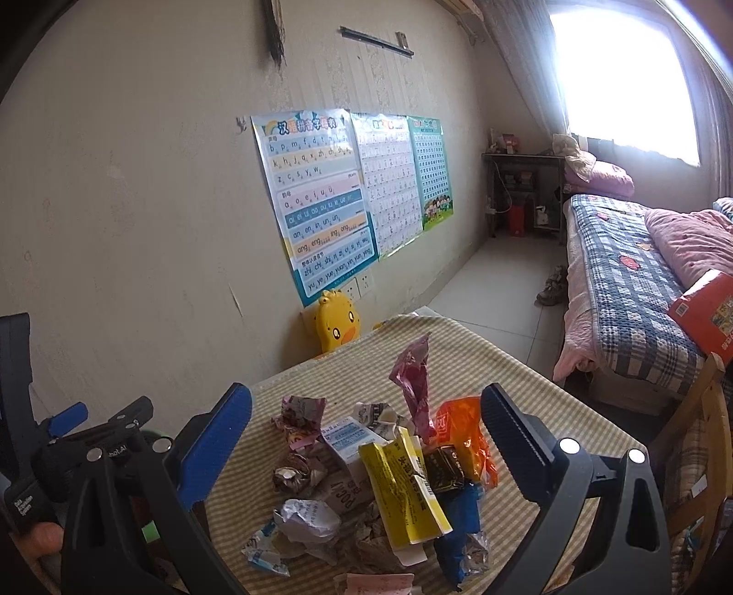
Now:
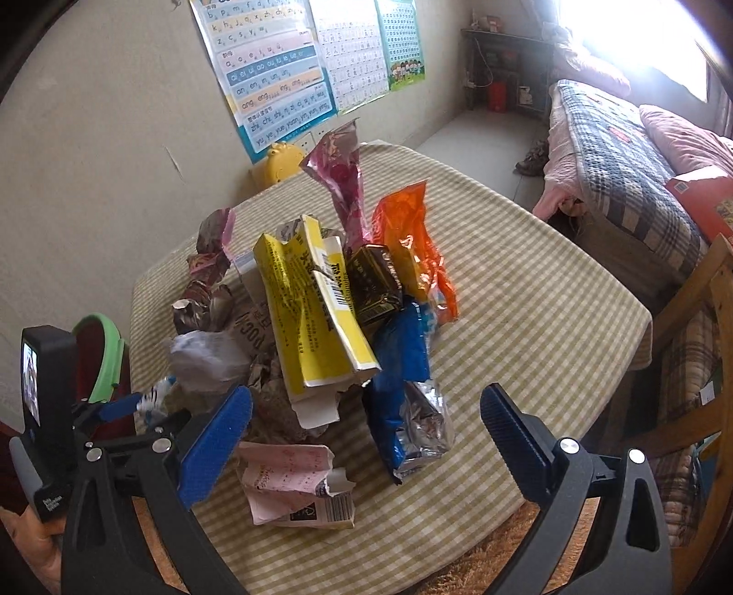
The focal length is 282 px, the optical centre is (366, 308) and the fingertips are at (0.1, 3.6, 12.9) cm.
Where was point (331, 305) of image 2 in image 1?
[426, 496]
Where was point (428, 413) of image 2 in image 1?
[478, 549]
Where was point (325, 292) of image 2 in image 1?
[422, 489]
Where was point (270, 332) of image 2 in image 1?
[359, 497]
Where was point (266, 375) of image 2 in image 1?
[372, 533]
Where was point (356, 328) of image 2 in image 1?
[439, 508]
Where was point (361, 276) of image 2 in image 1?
[434, 466]
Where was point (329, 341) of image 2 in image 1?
[422, 516]
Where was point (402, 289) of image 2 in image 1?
[464, 476]
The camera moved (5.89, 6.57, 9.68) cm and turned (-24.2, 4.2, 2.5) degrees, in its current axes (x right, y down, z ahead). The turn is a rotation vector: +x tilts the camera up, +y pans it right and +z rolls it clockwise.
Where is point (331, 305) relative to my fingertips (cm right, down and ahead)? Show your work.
Match in image 1: (426, 496)
Lens distortion: too large to triangulate
Estimated depth ≈ 15.2 cm
Right of the camera = (x - centre x) · depth / focal length = (331 - 366) · 15.2 / 282 = -1.9 cm
Down from the camera = (y - centre y) · depth / focal length = (305 - 308) · 15.2 / 282 = -0.2 cm
Offset = (right, down, depth) - fingertips = (-1.9, -0.2, 15.2) - (0.1, 3.6, 12.9) = (-2.0, -3.8, 2.3) cm
Between the fingers? no
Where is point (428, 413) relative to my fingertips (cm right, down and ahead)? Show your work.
Match in image 1: (478, 549)
Lens distortion: too large to triangulate
Estimated depth ≈ 15.5 cm
Right of the camera ≈ 3.6 cm
Down from the camera ≈ 6.2 cm
Offset = (right, down, depth) - fingertips = (3.6, 6.2, 15.5) - (0.1, 3.6, 12.9) = (3.5, 2.6, 2.6) cm
Between the fingers? no
